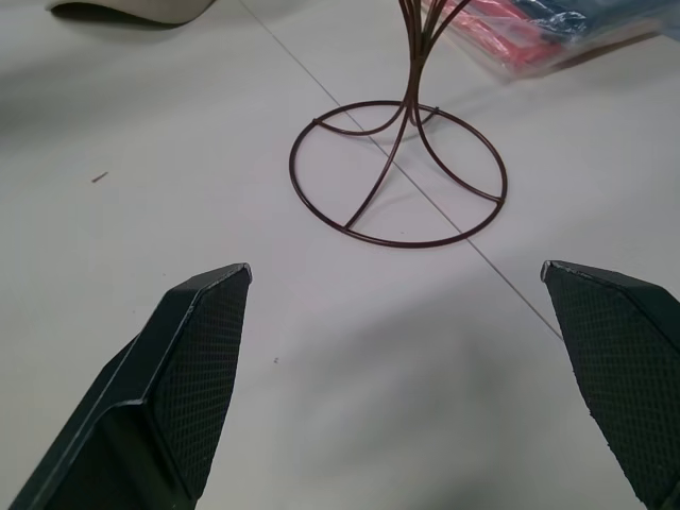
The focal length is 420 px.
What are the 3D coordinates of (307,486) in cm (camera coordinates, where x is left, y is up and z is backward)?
(1.1, -9.7, -17.3)

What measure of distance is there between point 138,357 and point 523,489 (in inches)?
6.93

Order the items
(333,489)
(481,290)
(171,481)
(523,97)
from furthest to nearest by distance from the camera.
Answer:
(523,97)
(481,290)
(333,489)
(171,481)

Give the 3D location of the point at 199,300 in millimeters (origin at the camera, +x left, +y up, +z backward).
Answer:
(24, -8, -73)

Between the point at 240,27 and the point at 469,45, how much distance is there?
23.6 centimetres

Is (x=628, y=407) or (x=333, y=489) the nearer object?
(x=628, y=407)

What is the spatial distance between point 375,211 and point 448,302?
0.079 meters

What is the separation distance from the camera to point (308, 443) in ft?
0.606

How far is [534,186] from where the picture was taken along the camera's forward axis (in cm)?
30.4

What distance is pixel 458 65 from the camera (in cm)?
40.4

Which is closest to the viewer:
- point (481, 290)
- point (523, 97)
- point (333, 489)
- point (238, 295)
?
point (238, 295)

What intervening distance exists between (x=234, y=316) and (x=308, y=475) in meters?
0.118

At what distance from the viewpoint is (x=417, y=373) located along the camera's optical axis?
21.1cm

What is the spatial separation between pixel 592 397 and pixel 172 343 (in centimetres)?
8.1

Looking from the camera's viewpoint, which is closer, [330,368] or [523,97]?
[330,368]

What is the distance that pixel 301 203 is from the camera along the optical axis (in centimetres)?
28.3

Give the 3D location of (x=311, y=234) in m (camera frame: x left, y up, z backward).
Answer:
(0.014, 0.013, -0.267)

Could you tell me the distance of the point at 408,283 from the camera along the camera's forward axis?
0.247 m

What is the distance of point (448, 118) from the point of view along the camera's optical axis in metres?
0.347

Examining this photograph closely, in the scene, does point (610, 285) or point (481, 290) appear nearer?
point (610, 285)

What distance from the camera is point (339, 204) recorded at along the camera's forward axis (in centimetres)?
28.4

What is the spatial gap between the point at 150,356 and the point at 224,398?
0.025m

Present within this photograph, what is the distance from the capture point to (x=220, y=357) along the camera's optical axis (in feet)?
0.269
